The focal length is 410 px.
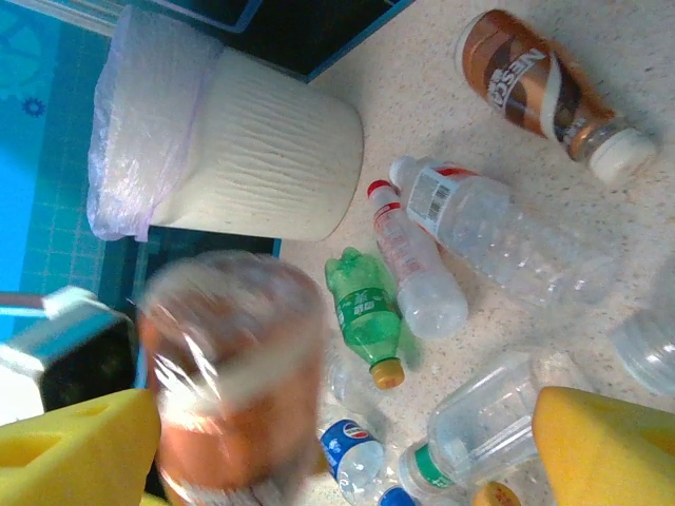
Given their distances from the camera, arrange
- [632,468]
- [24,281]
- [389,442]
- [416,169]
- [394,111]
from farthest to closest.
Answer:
[24,281] → [394,111] → [389,442] → [416,169] → [632,468]

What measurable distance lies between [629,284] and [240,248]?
2.233 feet

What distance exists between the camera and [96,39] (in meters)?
0.69

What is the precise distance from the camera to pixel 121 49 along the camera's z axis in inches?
15.57

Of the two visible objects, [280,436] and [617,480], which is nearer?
[617,480]

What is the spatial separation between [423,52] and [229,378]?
464 millimetres

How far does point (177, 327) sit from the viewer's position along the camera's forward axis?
117mm

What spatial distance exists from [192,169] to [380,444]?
13.74 inches

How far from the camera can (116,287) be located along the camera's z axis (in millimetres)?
716

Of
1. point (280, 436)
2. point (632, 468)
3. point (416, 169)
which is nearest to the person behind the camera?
point (632, 468)

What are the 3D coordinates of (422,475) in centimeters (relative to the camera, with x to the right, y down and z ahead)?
(6.4, 16.9, 31.7)

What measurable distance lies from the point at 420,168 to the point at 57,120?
636mm

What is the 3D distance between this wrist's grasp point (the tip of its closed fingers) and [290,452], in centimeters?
5.1

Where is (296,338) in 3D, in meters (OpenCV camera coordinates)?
(-0.013, 0.025, 0.126)

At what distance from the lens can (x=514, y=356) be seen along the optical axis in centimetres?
25.7

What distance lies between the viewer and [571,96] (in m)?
0.26

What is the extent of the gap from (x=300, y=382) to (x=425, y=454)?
9.07 inches

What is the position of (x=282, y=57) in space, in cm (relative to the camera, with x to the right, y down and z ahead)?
(-10.5, -36.9, 75.9)

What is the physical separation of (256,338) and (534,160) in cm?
28.7

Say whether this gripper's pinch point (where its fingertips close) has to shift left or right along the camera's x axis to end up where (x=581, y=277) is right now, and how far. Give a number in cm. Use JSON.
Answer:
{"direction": "right", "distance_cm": 13.8}

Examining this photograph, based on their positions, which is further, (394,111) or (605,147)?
(394,111)

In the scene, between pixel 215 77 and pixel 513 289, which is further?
pixel 215 77

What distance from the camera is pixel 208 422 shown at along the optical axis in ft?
0.39

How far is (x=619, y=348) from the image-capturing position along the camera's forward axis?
213mm

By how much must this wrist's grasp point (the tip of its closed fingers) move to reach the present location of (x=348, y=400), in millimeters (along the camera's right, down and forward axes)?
(8, 113, 334)

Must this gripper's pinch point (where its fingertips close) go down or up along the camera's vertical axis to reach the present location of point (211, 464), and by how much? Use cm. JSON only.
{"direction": "down", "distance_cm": 2.8}

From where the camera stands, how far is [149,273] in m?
0.74
